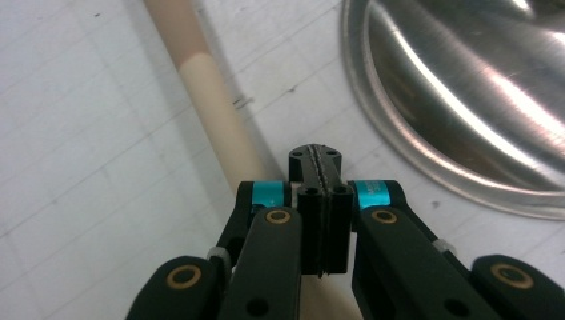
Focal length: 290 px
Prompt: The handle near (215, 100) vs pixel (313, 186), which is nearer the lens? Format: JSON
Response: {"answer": "pixel (313, 186)"}

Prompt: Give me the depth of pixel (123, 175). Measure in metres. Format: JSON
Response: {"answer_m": 0.119}

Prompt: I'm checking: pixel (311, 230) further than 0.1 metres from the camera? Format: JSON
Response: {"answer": false}

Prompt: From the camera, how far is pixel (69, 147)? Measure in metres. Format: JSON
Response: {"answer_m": 0.123}

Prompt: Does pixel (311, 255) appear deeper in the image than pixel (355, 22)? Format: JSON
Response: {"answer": false}

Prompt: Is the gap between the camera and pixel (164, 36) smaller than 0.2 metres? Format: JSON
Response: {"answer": true}

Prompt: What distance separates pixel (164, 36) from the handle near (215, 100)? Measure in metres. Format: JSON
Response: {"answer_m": 0.035}

